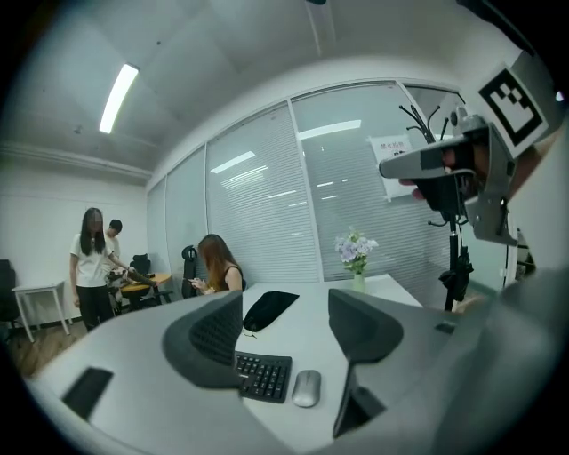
Measure the surface at 164,219 to the surface at 398,209, straight line. Measure in mm. Answer in JSON.
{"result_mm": 2760}
Depth reading at the surface at 398,209? Measure in mm. Answer in JSON.
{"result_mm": 729}
Report the depth value at the surface at 172,190. Measure in mm. Answer in JSON.
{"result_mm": 1570}
what depth is the surface at 164,219 at
Measure in mm. Answer in JSON.
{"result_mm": 1654}
Does the surface at 304,299 lie farther from the camera than the surface at 226,109? Answer in JSON.
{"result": false}
need distance the surface at 304,299 to the surface at 172,190
Measure in mm. Answer in JSON.
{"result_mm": 2142}
How far is the surface at 351,215 from me, looking through this camera? Measure in mm. Answer in JSON.
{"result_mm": 843}
Tell me the distance between the camera and the surface at 301,160. Measure in mm. Answer in JSON.
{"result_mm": 947}
